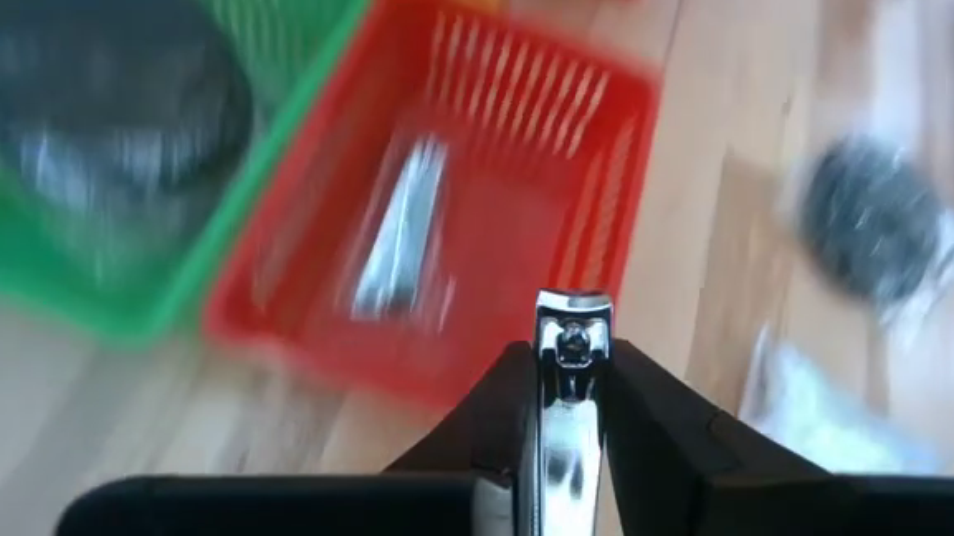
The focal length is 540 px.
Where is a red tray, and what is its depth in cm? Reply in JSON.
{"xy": [539, 110], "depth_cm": 24.2}
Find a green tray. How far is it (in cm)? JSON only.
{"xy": [288, 12], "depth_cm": 22.3}
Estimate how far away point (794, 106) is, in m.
0.312
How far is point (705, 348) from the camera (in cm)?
24.6
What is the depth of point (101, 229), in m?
0.180
